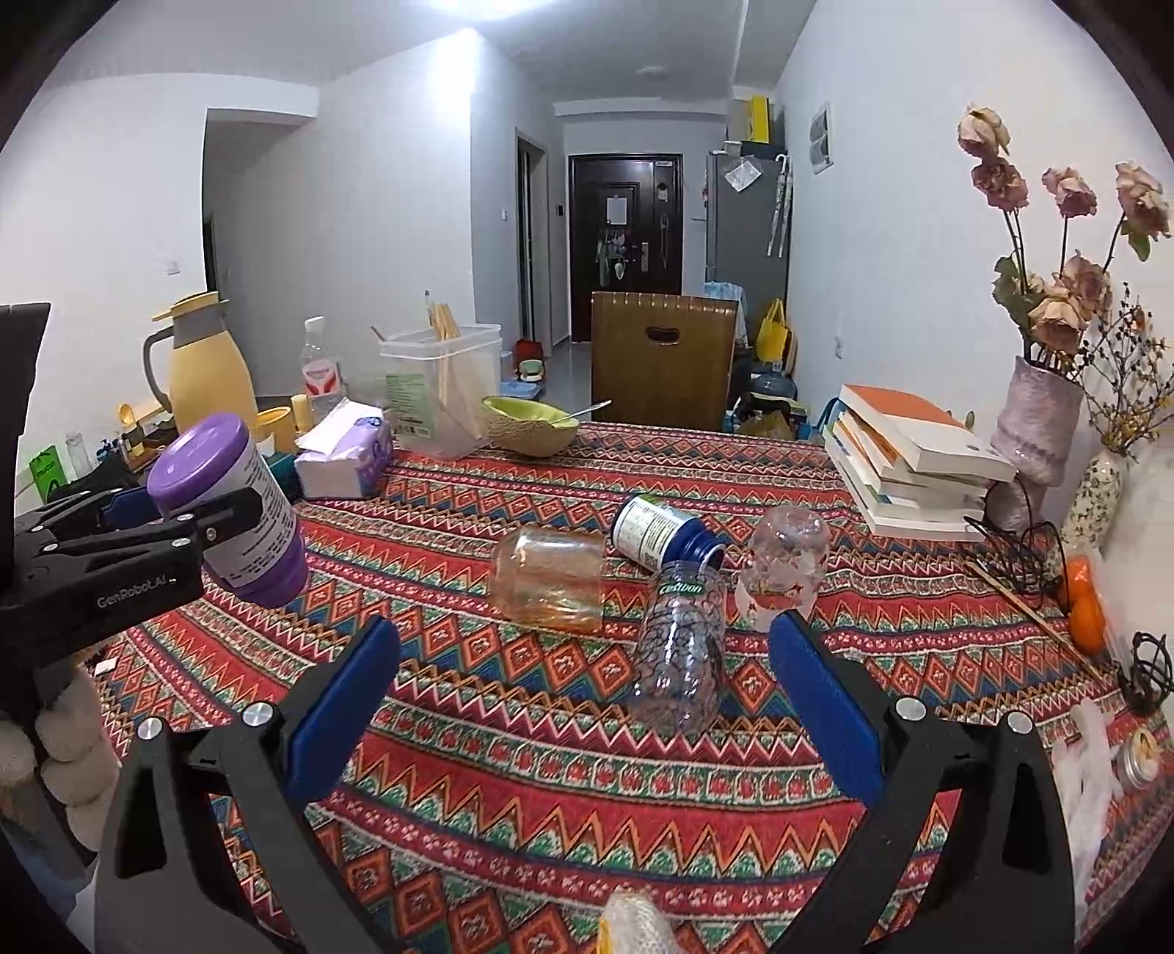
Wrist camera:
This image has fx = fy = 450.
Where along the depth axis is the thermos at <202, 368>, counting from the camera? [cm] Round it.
around 43 centimeters

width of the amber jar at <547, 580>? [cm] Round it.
around 8 centimeters

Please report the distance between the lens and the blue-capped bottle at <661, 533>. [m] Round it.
around 0.38 meters

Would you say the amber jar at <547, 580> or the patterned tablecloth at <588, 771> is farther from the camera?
the amber jar

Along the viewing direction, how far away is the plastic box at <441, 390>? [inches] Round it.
around 23 inches

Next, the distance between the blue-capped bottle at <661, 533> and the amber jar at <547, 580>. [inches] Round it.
around 4 inches

